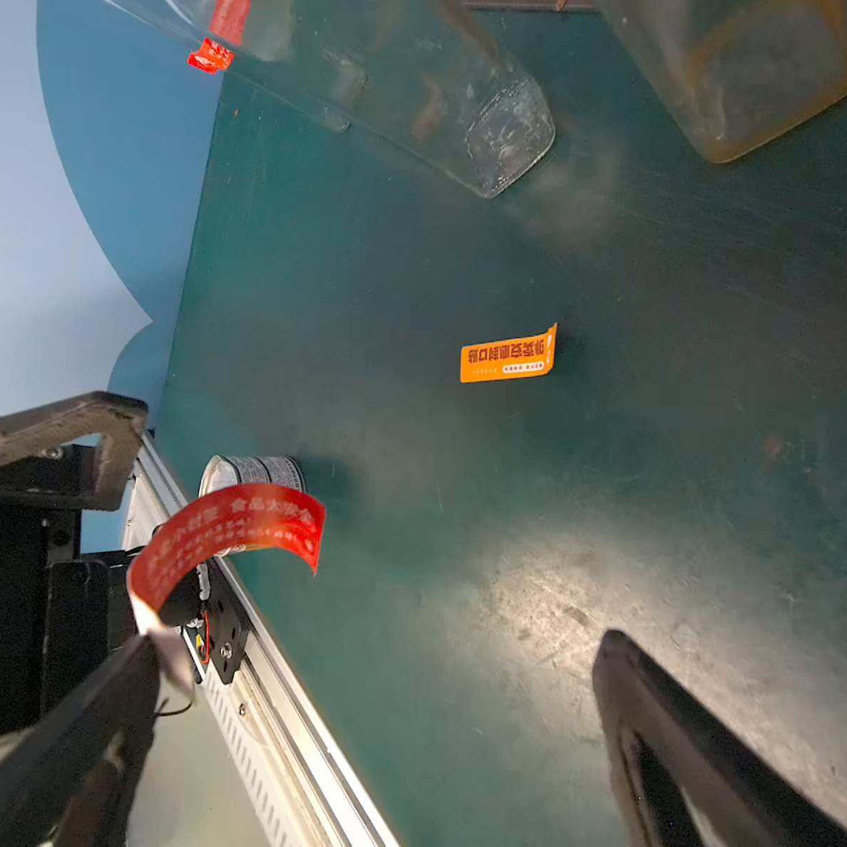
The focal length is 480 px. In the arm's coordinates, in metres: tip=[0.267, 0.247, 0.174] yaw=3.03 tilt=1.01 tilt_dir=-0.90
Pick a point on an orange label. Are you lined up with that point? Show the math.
Orange label: at (509, 354)
Going straight down, the gripper lands at: (658, 577)
Gap right in the picture ≈ -0.063 m
Gap up in the picture ≈ 0.105 m
Picture right, in the arm's axes = (cos(yaw), sin(yaw)) = (cos(3.03), sin(3.03)) = (-0.994, 0.111)
Picture up, in the arm's axes = (-sin(yaw), cos(yaw)) = (-0.111, -0.994)
Move = gap right × picture right + gap up × picture up = -0.063 × (-0.994, 0.111) + 0.105 × (-0.111, -0.994) = (0.051, -0.111) m
Goal = tip + move = (0.267, 0.247) + (0.051, -0.111) = (0.318, 0.136) m
Distance to move = √(0.051² + (-0.111)²) = 0.122 m
Lined up (within 0.02 m)? 0.122 ≥ 0.02, so no
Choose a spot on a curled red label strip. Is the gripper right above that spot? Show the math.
Curled red label strip: at (229, 542)
Going straight down, the gripper lands at: (658, 577)
Gap right in the picture ≈ -0.042 m
Gap up in the picture ≈ 0.021 m
Picture right, in the arm's axes = (cos(yaw), sin(yaw)) = (cos(3.03), sin(3.03)) = (-0.994, 0.111)
Picture up, in the arm's axes = (-sin(yaw), cos(yaw)) = (-0.111, -0.994)
Move = gap right × picture right + gap up × picture up = -0.042 × (-0.994, 0.111) + 0.021 × (-0.111, -0.994) = (0.039, -0.026) m
Goal = tip + move = (0.267, 0.247) + (0.039, -0.026) = (0.306, 0.221) m
Distance to move = √(0.039² + (-0.026)²) = 0.047 m
Lined up (within 0.02 m)? 0.047 ≥ 0.02, so no
